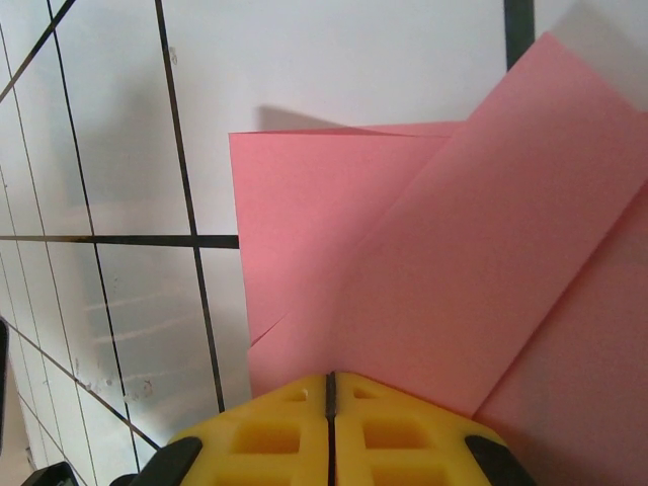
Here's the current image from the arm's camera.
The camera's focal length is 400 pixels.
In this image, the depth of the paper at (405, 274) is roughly 7.4 cm.
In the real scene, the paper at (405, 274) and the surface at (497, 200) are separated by 2.1 cm, point to point.
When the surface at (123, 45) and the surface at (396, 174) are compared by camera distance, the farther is the surface at (123, 45).
